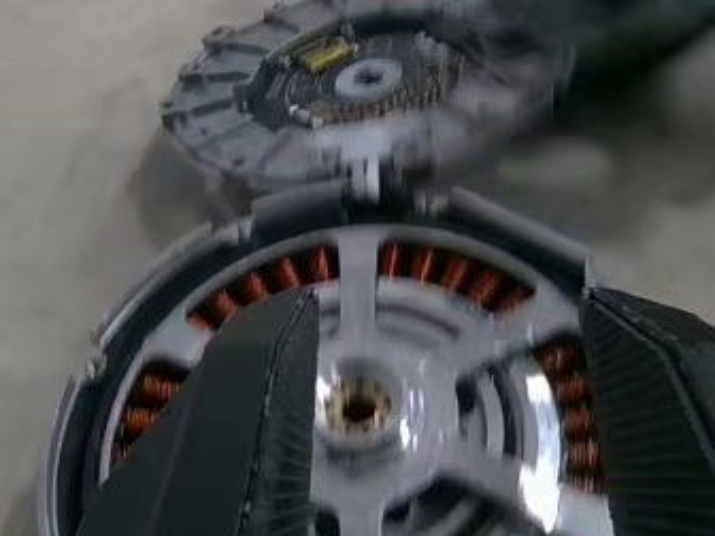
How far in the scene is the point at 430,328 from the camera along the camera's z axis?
0.441 ft

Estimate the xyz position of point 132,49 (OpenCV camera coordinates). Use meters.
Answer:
(-0.055, -0.053, 0.203)

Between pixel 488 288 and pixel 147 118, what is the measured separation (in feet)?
0.297

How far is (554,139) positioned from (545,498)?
9.2cm

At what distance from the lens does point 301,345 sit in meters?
0.101

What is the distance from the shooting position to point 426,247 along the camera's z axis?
14.9 centimetres

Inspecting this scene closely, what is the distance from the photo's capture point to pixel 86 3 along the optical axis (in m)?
0.215

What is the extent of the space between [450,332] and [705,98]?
0.100 meters

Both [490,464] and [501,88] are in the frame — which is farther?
[501,88]

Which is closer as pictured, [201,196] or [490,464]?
[490,464]

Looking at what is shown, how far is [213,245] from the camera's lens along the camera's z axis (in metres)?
0.169

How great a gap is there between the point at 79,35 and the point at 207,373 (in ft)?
0.504

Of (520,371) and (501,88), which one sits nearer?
(520,371)

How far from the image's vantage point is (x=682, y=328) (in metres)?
0.087

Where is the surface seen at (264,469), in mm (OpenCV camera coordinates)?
(-8, 17, 69)

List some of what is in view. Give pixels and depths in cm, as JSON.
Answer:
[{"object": "copper-wound round housing", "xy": [356, 462], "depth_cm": 11.8}, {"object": "flat notched metal lid", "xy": [343, 94], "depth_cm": 17.2}]

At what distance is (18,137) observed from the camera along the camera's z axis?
0.607 feet

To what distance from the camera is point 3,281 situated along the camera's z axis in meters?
0.159
